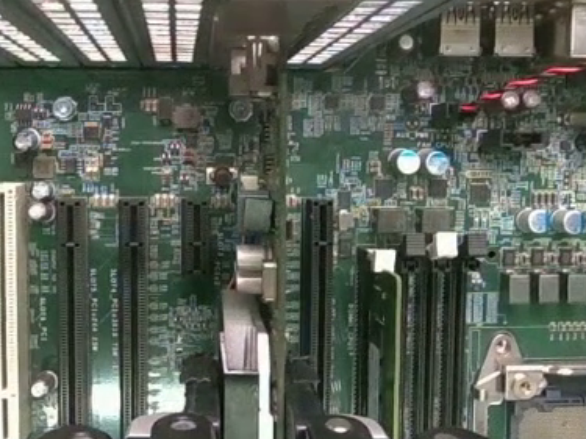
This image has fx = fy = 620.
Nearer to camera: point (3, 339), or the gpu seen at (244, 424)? gpu seen at (244, 424)
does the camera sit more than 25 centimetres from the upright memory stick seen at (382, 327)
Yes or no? no
